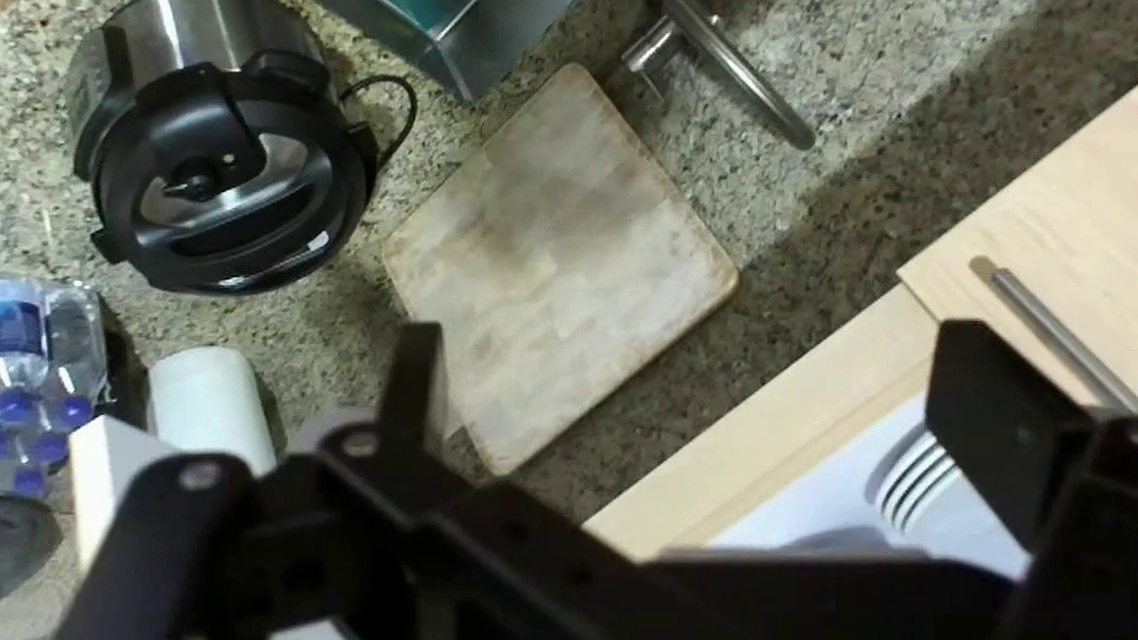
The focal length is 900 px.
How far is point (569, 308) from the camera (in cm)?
104.0
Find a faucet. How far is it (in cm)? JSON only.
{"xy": [730, 60], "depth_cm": 78.2}
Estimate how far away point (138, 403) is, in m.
1.138
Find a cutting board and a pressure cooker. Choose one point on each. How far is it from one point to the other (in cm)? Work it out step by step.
Cutting board: pixel (564, 255), depth ~ 105.6 cm
Pressure cooker: pixel (225, 145), depth ~ 70.2 cm
Difference across the image ~ 28.9 cm
Depth difference = 105.6 - 70.2 = 35.4 cm
Straight-line distance = sqrt(difference across the image**2 + depth difference**2) = sqrt(28.9**2 + 35.4**2) = 45.7 cm
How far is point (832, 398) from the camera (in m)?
0.604
